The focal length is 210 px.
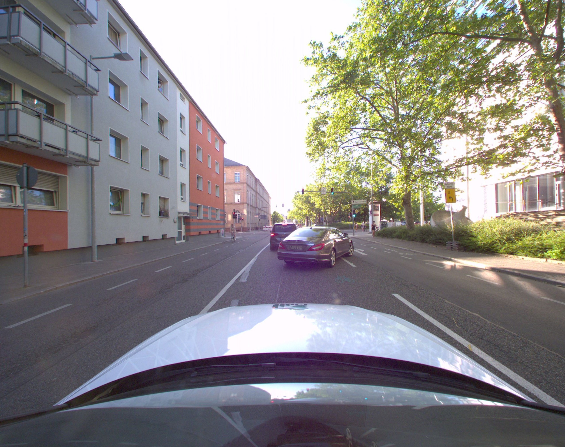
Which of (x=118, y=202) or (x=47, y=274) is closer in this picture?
(x=47, y=274)

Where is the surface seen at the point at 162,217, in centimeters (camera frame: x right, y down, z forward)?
(-801, -42, 1444)

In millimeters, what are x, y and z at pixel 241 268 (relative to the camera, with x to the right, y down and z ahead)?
(-1436, 1577, 7598)

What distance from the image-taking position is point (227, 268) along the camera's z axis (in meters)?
7.70

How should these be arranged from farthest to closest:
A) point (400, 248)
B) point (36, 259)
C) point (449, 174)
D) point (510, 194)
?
point (510, 194), point (449, 174), point (400, 248), point (36, 259)

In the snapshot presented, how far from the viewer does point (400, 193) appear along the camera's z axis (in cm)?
1732

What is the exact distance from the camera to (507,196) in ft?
72.2

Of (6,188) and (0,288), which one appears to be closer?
(0,288)

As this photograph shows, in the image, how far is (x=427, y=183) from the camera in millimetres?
18043

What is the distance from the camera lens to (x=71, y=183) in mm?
8544

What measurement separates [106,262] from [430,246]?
16.3 m

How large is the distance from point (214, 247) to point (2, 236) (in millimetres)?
9601

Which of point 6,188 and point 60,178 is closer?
point 6,188

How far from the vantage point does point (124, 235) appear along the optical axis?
36.5ft

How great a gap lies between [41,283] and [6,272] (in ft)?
6.16

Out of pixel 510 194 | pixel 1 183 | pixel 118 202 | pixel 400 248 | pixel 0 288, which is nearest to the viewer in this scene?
pixel 0 288

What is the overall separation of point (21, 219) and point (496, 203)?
3456 centimetres

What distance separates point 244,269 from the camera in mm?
7472

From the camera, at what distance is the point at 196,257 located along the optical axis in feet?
35.6

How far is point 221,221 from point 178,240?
9.40 meters

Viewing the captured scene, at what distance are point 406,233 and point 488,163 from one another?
8.10 m

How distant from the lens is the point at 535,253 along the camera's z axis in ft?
24.7

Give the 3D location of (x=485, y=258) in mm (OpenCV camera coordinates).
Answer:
(8010, 1346, 8269)
